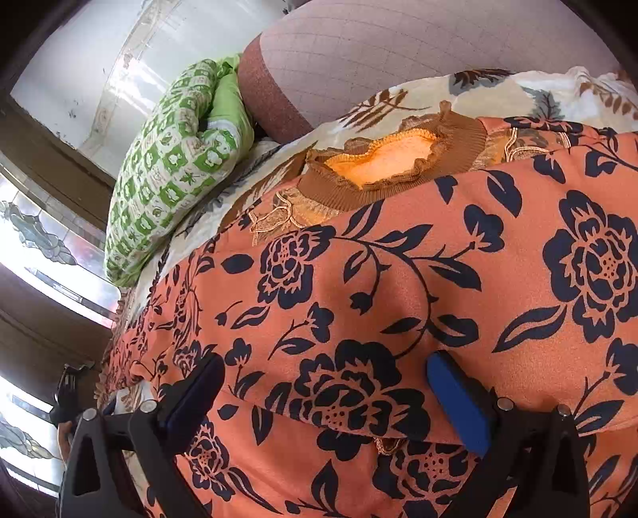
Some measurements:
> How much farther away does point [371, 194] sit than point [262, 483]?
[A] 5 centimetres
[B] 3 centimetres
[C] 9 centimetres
[A]
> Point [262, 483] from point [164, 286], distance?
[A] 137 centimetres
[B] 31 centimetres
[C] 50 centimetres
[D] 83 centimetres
[B]
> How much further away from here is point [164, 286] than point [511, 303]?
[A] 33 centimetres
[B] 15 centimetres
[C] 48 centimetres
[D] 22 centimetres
[D]
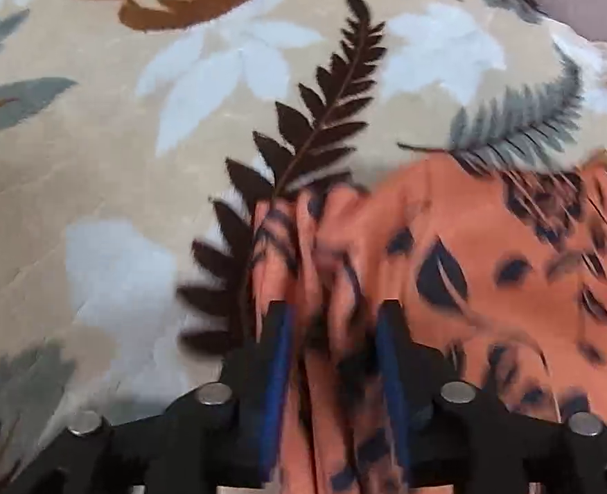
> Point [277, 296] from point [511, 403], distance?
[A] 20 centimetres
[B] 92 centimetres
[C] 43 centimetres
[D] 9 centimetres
[D]
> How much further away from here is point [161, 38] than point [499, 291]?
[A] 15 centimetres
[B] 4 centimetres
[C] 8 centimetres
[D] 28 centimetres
[B]
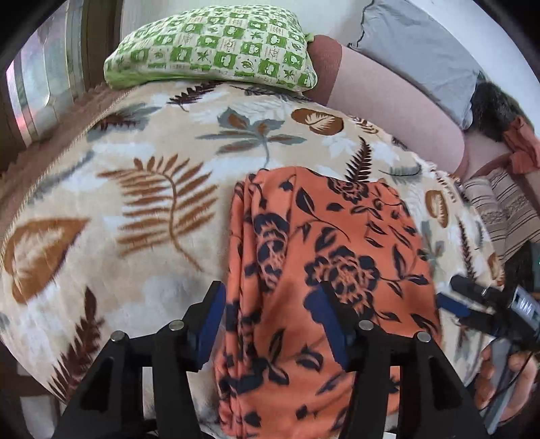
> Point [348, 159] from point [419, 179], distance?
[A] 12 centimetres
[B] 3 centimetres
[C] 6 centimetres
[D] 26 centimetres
[D]
